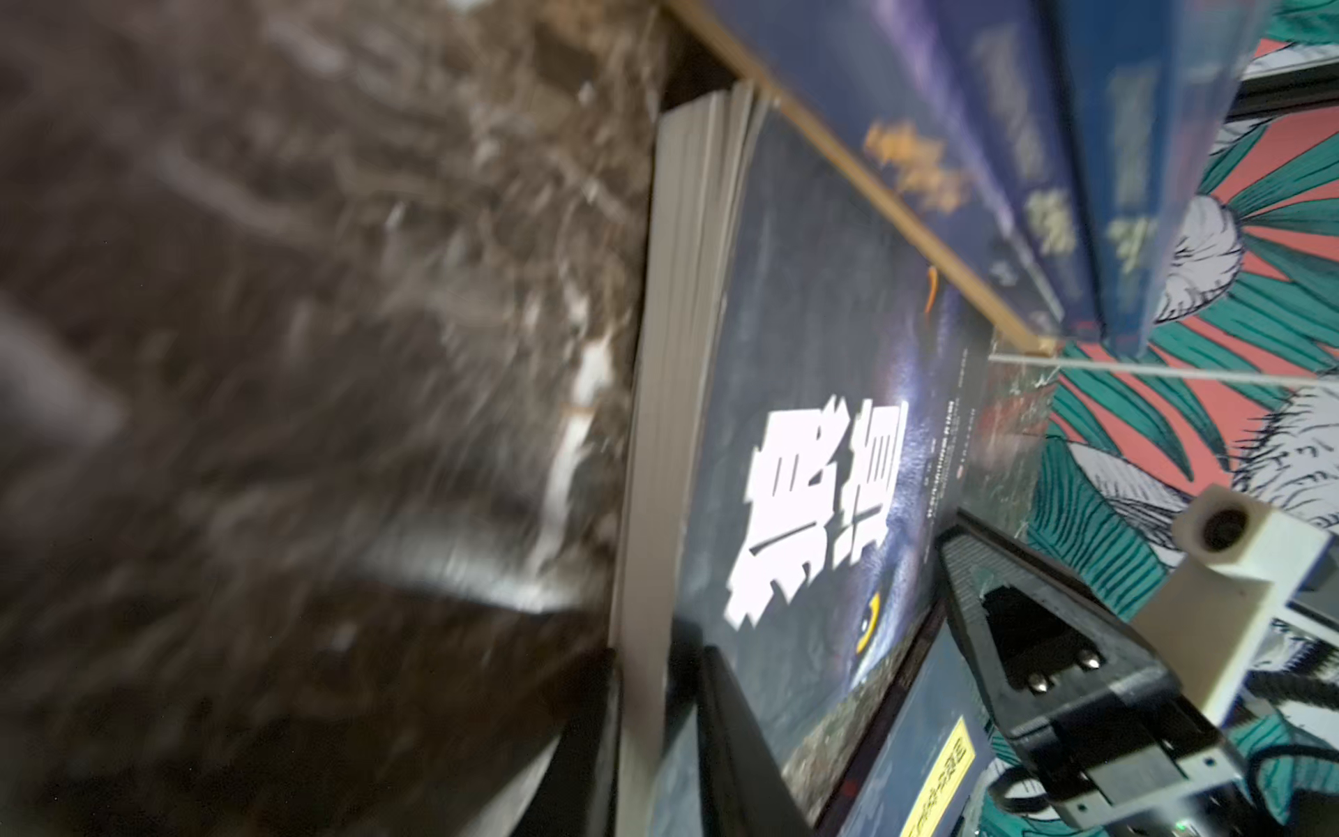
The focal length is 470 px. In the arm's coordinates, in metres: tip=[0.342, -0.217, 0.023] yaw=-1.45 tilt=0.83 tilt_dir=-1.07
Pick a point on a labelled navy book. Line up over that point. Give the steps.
Labelled navy book: pixel (811, 353)
Spot straight below the gripper: (652, 676)
Gap right in the image ≈ 0.041 m
Gap up in the image ≈ 0.058 m
Image right, in the arm's axes = (cos(yaw), sin(yaw)) = (cos(-1.45), sin(-1.45)) = (0.121, -0.993)
Image up, in the arm's axes = (-sin(yaw), cos(yaw)) = (0.993, 0.121)
Move = gap right × image right + gap up × image up = 0.041 × (0.121, -0.993) + 0.058 × (0.993, 0.121) = (0.063, -0.034) m
Target = tip + move = (0.342, -0.217) + (0.063, -0.034) = (0.405, -0.251) m
Distance to move = √(0.063² + (-0.034)²) = 0.072 m
Lined up before the move (within 0.02 m)? 0.072 ≥ 0.02, so no
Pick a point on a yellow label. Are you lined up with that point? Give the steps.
Yellow label: pixel (955, 757)
Spot straight below the gripper: (652, 676)
Gap right in the image ≈ 0.269 m
Gap up in the image ≈ -0.206 m
Image right, in the arm's axes = (cos(yaw), sin(yaw)) = (cos(-1.45), sin(-1.45)) = (0.121, -0.993)
Image up, in the arm's axes = (-sin(yaw), cos(yaw)) = (0.993, 0.121)
Move = gap right × image right + gap up × image up = 0.269 × (0.121, -0.993) + (-0.206) × (0.993, 0.121) = (-0.172, -0.292) m
Target = tip + move = (0.342, -0.217) + (-0.172, -0.292) = (0.170, -0.509) m
Distance to move = √((-0.172)² + (-0.292)²) = 0.339 m
Lined up (within 0.02 m)? 0.339 ≥ 0.02, so no
